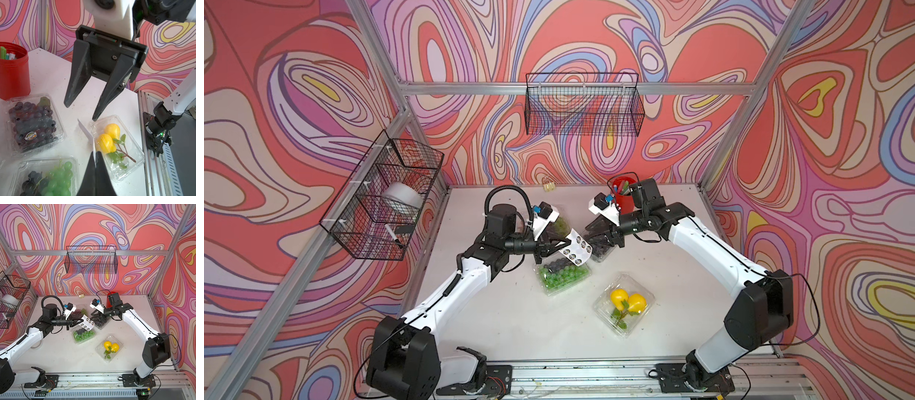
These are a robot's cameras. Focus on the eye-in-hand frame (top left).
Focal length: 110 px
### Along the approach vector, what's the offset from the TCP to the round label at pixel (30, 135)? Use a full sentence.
Along the gripper's pointing direction, the round label at pixel (30, 135) lies ahead of the fingertips by 5.4 in.

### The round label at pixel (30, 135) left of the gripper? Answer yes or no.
yes

